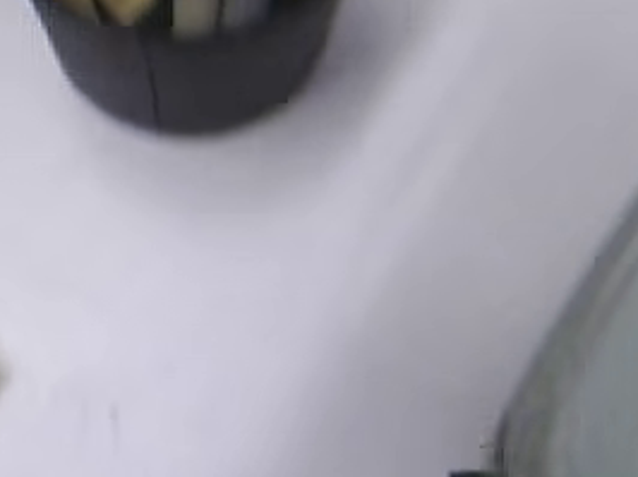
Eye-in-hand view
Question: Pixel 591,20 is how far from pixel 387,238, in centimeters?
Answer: The distance is about 8.1 cm.

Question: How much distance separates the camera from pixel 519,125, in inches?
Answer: 12.9 in from the camera.

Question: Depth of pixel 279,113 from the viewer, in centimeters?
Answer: I'd estimate 32.0 cm.

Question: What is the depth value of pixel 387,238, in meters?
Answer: That's 0.320 m.

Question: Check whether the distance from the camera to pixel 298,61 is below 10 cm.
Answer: No

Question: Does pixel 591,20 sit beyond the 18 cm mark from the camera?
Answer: Yes

